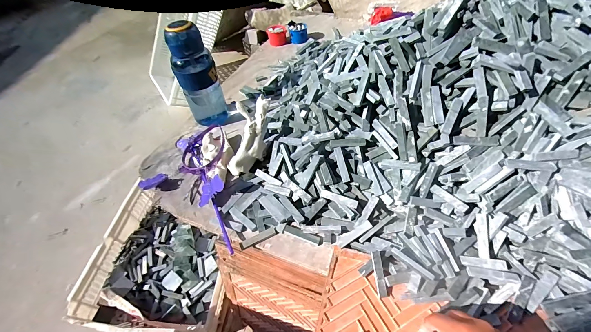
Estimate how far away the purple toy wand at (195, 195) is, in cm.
52.6
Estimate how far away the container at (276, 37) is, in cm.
90.3
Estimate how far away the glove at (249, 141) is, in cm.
52.6
